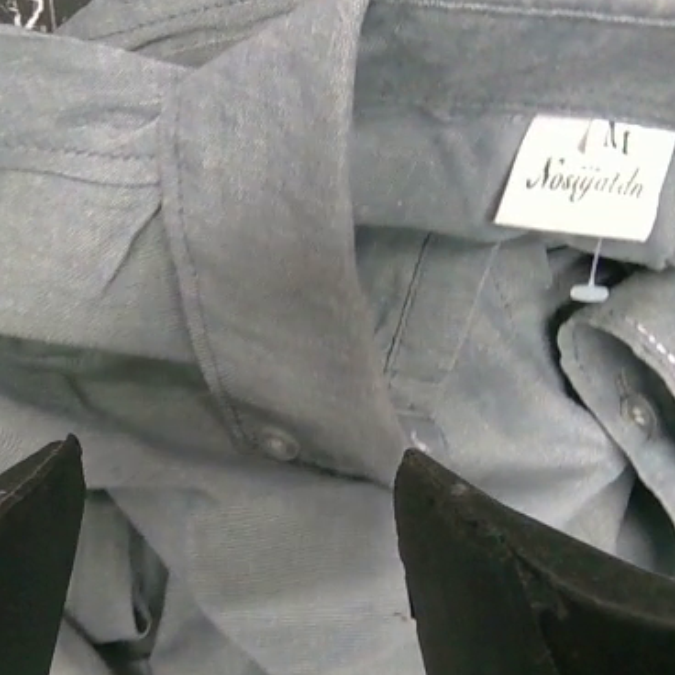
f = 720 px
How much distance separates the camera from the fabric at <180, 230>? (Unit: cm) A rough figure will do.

approximately 13 centimeters

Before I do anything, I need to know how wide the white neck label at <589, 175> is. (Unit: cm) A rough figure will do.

approximately 2 centimeters

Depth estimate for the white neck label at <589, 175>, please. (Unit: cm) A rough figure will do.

approximately 14 centimeters

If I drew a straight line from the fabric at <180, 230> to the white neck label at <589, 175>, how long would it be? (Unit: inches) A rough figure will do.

approximately 3 inches

